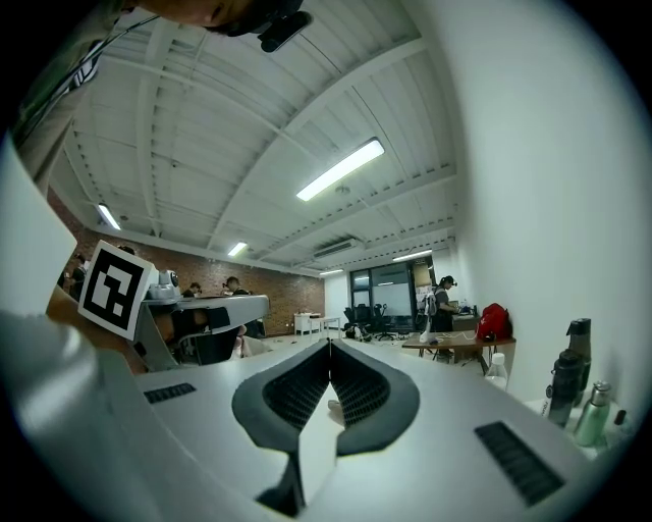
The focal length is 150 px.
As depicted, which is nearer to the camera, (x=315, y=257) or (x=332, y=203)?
(x=332, y=203)

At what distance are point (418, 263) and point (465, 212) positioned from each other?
2.747 meters

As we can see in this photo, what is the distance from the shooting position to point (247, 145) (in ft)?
4.762

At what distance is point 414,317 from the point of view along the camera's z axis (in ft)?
14.051

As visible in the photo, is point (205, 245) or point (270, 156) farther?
point (205, 245)

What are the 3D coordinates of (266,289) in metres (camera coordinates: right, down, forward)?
(-2.129, 0.739, 4.857)

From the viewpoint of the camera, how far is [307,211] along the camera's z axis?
9.521 ft

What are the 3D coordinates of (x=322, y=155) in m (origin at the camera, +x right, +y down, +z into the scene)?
(-0.106, -1.428, 1.723)

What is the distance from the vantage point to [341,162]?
55.10 inches

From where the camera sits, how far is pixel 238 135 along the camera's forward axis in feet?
4.246

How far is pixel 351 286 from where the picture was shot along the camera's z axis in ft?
17.435

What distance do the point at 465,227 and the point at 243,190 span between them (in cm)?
374.3

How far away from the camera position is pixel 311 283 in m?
5.715

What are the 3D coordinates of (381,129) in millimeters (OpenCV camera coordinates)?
(576, -1552, 1361)

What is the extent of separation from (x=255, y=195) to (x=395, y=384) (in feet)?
9.440

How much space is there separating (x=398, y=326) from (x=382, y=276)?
169.2 cm

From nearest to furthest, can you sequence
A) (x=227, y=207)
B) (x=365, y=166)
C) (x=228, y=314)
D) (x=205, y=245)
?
1. (x=228, y=314)
2. (x=365, y=166)
3. (x=227, y=207)
4. (x=205, y=245)

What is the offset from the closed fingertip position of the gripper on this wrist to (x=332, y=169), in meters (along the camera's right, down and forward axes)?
(0.028, -1.098, 1.392)

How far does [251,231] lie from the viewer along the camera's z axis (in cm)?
343.1

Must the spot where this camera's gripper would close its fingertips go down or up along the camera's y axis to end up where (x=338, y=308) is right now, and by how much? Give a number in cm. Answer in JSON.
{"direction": "down", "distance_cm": 138.7}

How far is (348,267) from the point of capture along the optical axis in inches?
207.71

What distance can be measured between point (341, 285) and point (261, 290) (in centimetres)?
271.8

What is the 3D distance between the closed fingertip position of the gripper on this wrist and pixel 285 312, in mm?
5378

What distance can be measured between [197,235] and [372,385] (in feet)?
15.320

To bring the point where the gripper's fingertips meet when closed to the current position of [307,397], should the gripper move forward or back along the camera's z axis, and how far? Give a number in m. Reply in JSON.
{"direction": "back", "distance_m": 0.029}

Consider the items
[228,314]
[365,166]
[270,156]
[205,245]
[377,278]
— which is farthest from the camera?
[377,278]
